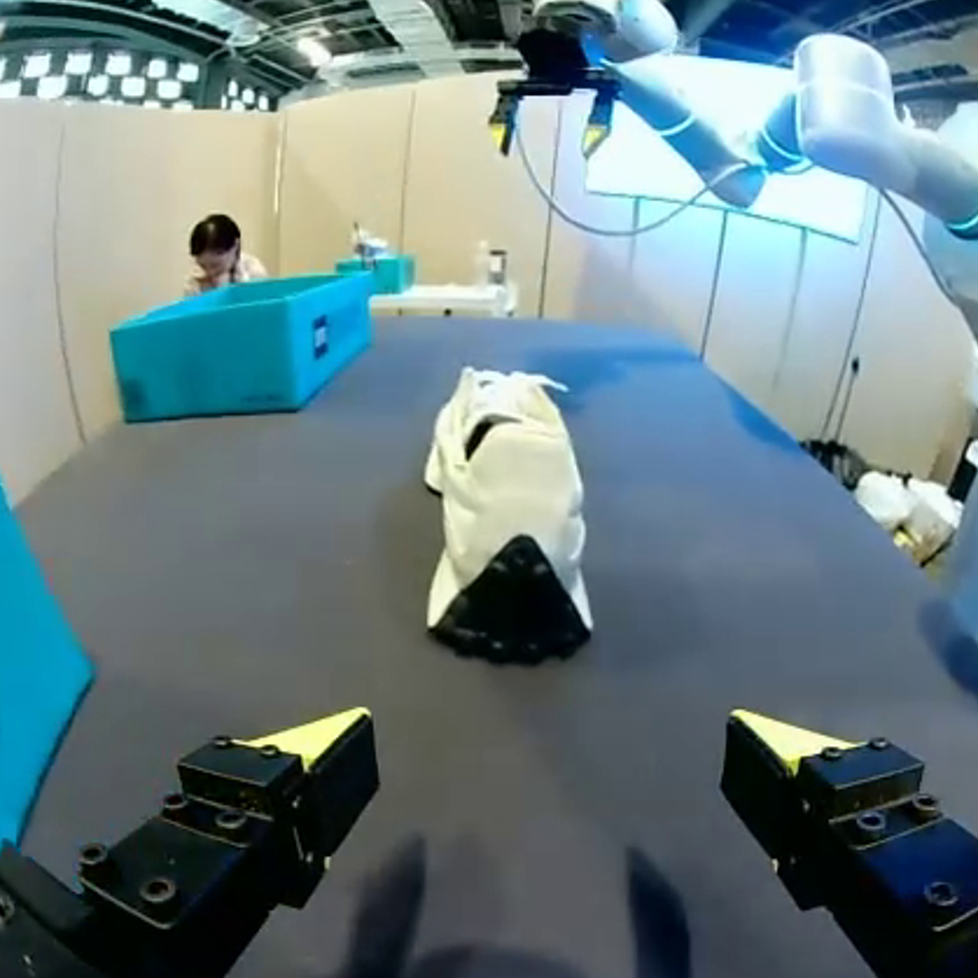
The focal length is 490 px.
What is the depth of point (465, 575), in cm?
24.0
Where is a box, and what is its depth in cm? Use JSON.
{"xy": [395, 274], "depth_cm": 176.0}
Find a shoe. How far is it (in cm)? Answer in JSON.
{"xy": [507, 596], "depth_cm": 23.3}
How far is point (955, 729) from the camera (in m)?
0.223
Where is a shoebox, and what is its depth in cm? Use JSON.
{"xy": [243, 346], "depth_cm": 47.0}
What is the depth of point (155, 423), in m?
0.491
